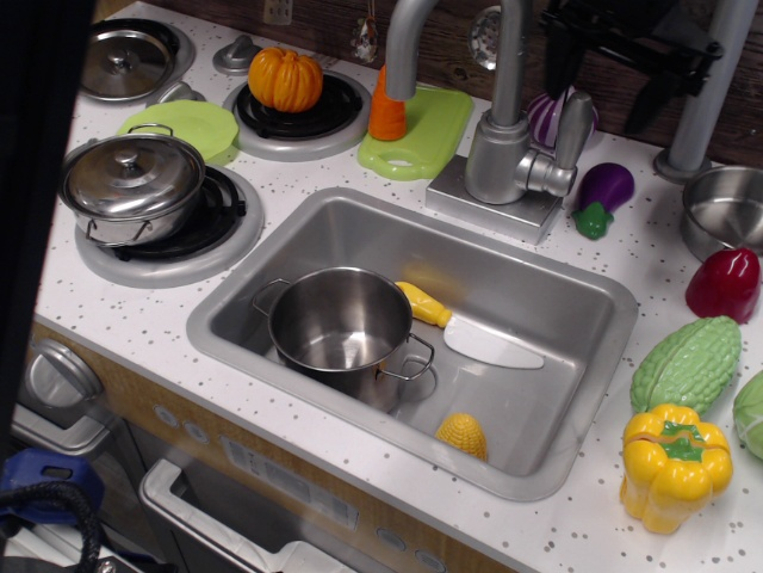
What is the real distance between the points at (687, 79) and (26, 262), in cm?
36.3
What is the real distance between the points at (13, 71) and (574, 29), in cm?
35.5
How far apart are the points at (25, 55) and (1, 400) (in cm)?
8.4
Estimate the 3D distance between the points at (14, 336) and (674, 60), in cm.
36.3
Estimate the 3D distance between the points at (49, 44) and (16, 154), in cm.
2.3
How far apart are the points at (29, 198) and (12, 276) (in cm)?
1.9
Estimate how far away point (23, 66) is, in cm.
13.7
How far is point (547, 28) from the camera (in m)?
0.436
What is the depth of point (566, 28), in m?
0.418
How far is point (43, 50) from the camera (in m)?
0.139
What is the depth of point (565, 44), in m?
0.424
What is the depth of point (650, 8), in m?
0.381
